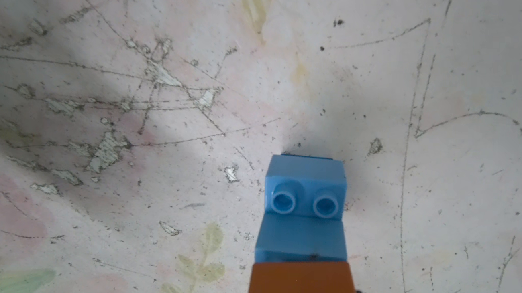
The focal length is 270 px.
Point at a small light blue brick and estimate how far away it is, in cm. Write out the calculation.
Location: (294, 238)
Endpoints: (258, 237), (344, 236)
Apparent size = √((344 − 258)² + (237 − 236)²) = 86 px
Real size ≈ 3.1 cm
Depth = focal length × real size ÷ apparent size = 270 × 3.1 ÷ 86 = 9.7 cm
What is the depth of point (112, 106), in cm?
15.7
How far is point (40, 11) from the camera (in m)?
0.14
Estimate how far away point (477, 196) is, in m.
0.17
